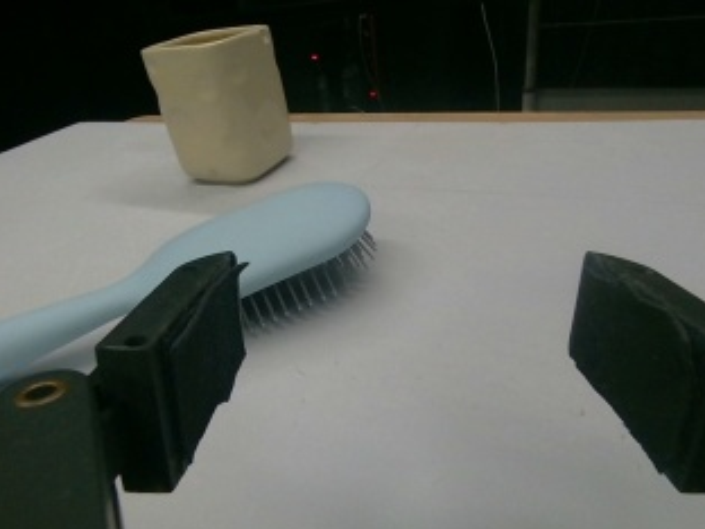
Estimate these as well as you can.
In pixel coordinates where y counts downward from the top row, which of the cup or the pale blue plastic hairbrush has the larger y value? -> the pale blue plastic hairbrush
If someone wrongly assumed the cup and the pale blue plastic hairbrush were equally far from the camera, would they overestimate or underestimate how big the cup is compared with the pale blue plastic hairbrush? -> underestimate
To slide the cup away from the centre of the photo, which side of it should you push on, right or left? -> right
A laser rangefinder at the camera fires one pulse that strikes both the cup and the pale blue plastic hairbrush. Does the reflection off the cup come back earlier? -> no
